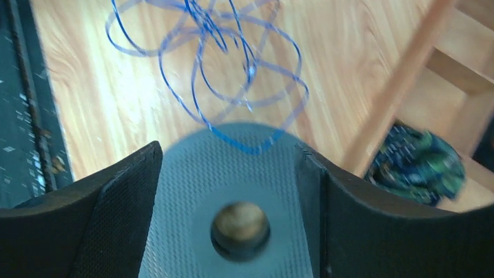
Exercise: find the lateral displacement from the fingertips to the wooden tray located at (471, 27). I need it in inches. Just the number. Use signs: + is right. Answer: +11.1
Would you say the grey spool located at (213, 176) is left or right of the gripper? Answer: left
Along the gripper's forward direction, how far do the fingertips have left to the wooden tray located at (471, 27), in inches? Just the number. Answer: 8.8
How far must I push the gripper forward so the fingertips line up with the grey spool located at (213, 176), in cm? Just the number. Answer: 4.7
